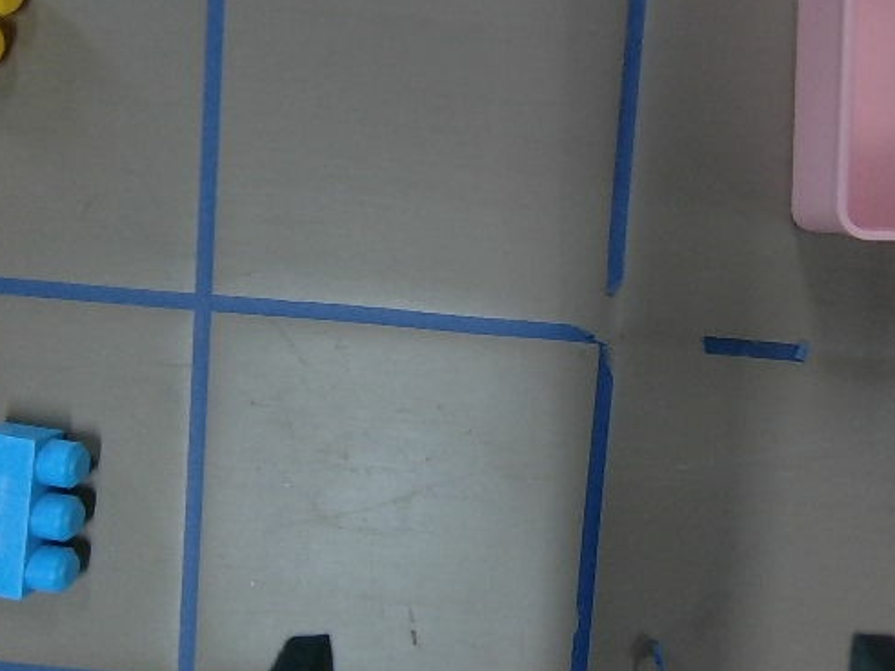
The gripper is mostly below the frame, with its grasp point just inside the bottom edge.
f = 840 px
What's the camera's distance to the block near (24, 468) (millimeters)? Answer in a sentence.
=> Along the camera's viewing axis, the block near (24, 468) is 479 millimetres out.
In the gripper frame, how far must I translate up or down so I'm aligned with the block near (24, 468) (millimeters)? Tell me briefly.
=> It's 48 millimetres down in the gripper's frame.
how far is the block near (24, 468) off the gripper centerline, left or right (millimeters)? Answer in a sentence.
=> Laterally, the block near (24, 468) lies away from the gripper tips by 304 millimetres to the left.
